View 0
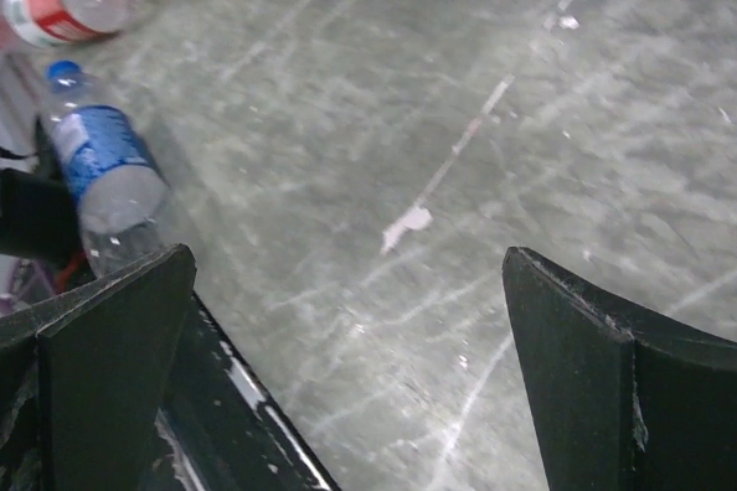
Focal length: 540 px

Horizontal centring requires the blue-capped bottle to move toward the right.
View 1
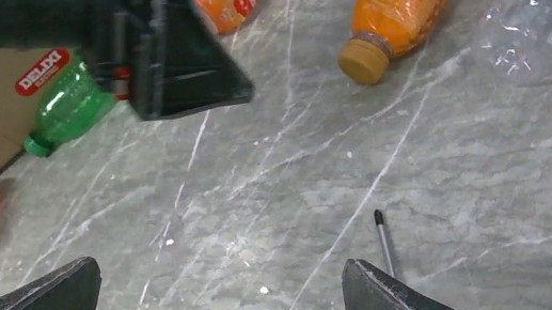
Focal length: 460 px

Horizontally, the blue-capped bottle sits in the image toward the right.
